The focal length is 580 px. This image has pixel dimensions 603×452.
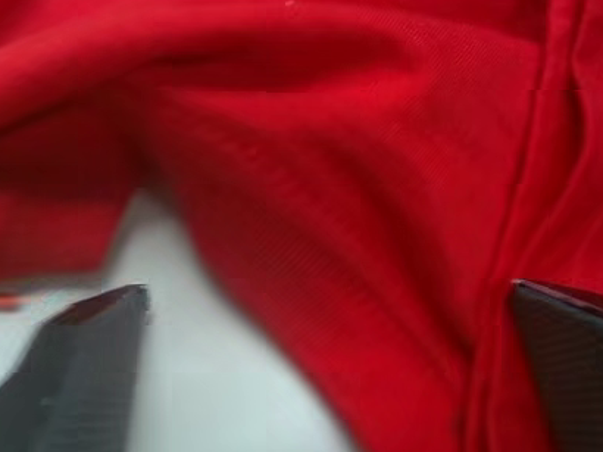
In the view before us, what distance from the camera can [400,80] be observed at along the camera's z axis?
105 mm

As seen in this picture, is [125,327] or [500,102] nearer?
[125,327]

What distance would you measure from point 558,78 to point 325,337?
0.067m

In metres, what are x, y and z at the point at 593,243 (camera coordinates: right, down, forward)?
(0.051, 0.003, 0.104)

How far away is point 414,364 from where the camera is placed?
0.094 m

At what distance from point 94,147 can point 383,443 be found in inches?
2.67

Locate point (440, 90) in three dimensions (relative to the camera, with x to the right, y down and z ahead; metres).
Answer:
(0.025, -0.024, 0.106)

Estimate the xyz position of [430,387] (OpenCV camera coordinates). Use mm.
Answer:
(20, 26, 92)

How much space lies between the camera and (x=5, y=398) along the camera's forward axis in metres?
0.062

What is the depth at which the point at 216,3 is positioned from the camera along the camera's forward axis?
3.96 inches

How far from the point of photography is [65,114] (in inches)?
3.70

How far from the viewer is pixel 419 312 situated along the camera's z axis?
0.097 meters

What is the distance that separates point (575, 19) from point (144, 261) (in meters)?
0.096

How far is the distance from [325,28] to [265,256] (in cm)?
4.0

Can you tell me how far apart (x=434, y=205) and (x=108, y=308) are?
0.055 m

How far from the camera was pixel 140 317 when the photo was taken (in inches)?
3.73

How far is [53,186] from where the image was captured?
0.316 ft

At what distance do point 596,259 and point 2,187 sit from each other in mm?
102

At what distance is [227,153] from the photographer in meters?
0.096

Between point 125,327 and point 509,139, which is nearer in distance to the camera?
point 125,327
